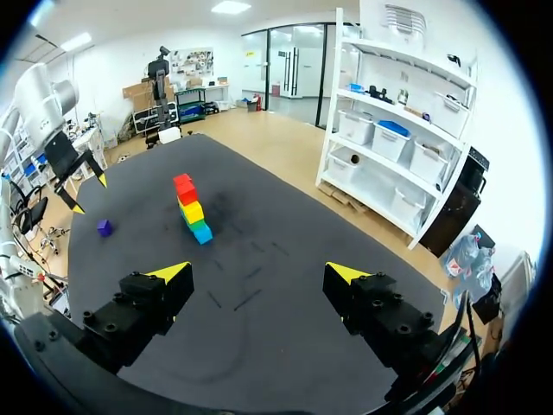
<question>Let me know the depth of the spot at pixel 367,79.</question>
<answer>Somewhere near 49.6 inches.</answer>
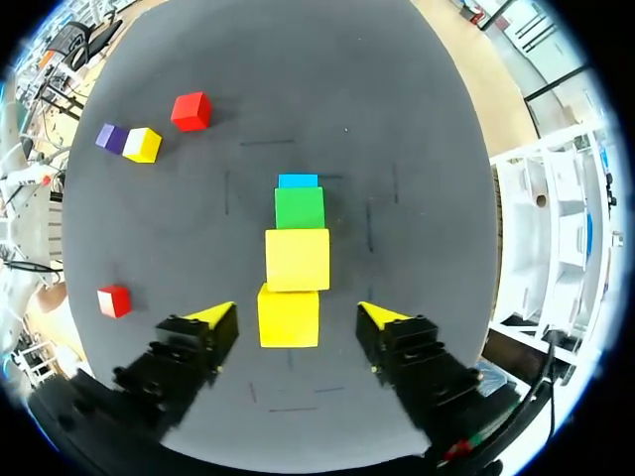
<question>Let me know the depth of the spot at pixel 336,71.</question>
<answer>Somewhere near 7.4 inches.</answer>
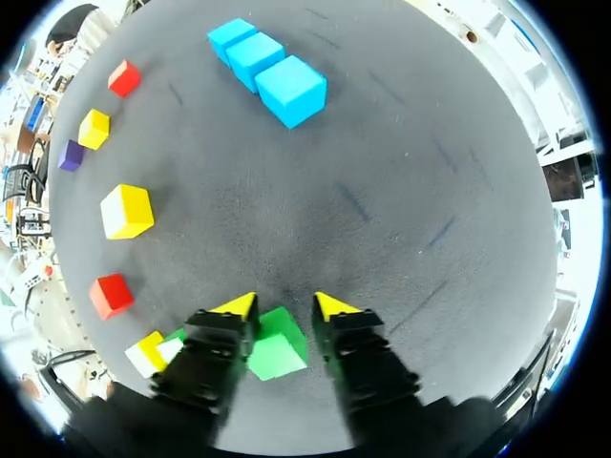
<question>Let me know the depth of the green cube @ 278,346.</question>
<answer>Somewhere near 3.6 inches.</answer>
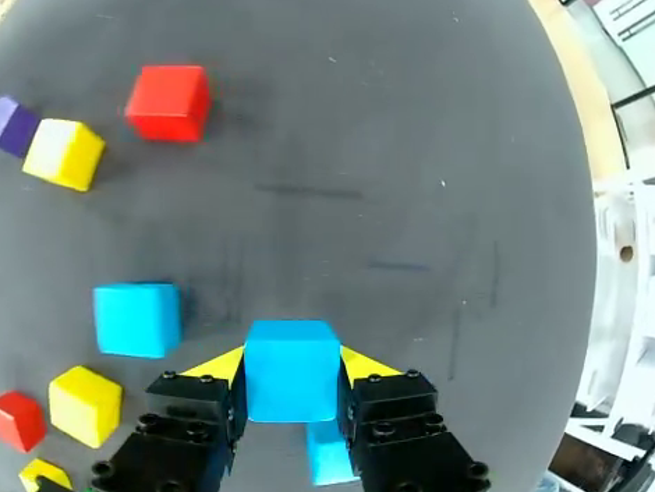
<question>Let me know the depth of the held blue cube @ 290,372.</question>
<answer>Somewhere near 3.4 inches.</answer>
